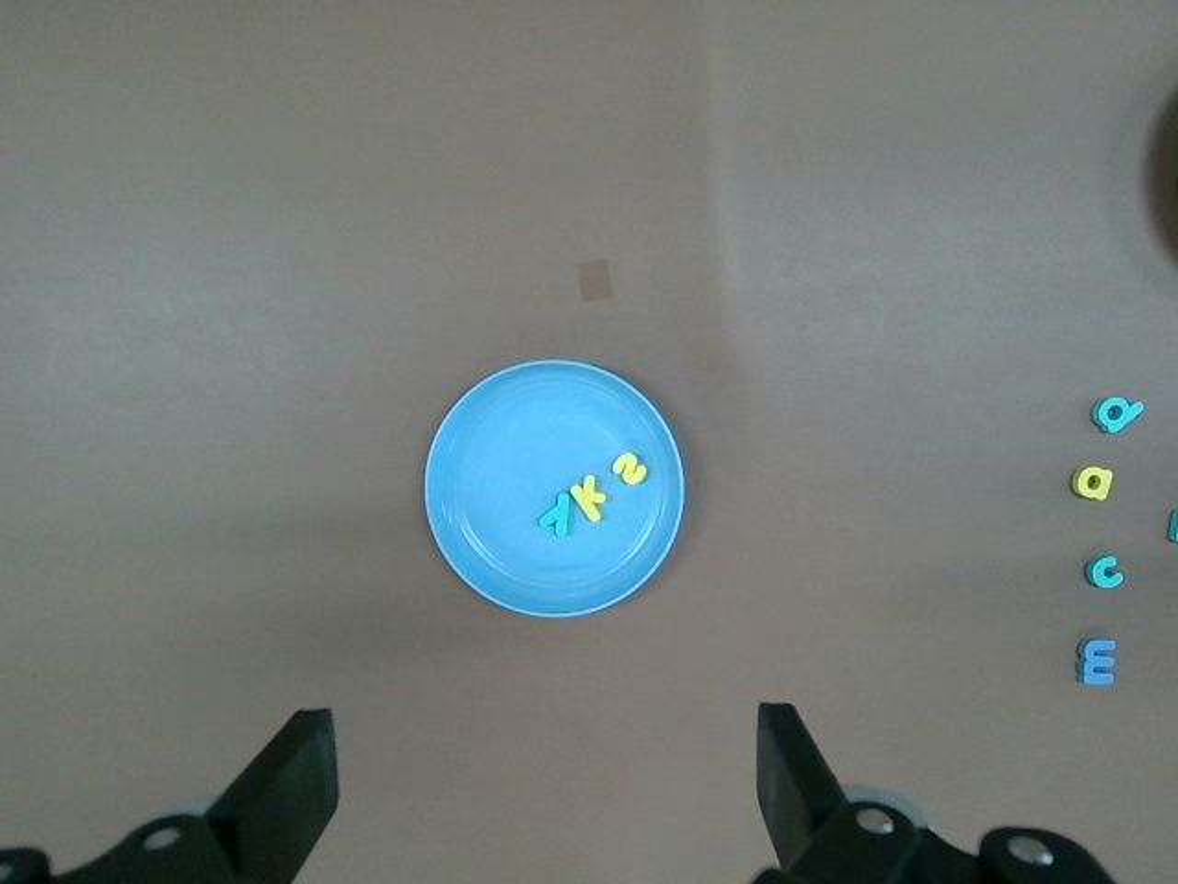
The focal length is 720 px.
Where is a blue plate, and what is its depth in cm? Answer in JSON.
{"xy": [538, 428], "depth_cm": 55.7}
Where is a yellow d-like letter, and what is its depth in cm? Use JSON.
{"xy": [1090, 479], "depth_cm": 55.2}
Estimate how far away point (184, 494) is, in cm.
57.4
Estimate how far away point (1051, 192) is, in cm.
53.6
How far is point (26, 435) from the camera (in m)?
0.573
